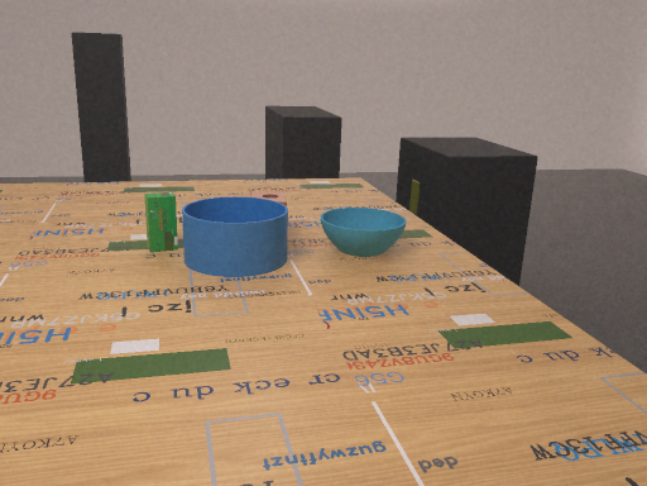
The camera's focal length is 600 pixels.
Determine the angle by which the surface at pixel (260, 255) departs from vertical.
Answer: approx. 0°
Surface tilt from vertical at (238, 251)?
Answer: approx. 0°
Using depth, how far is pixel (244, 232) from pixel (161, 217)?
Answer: approx. 0.146 meters
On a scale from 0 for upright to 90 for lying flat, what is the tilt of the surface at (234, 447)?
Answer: approx. 90°
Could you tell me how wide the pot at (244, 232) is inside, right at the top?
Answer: approx. 0.127 meters
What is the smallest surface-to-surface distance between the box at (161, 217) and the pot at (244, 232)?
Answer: approx. 0.020 meters
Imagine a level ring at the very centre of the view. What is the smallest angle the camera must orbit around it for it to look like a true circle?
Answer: approx. 72°
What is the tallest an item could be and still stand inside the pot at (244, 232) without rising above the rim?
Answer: approx. 0.059 meters
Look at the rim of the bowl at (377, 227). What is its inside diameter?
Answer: approx. 0.111 meters
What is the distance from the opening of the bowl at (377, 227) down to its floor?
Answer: approx. 0.037 meters
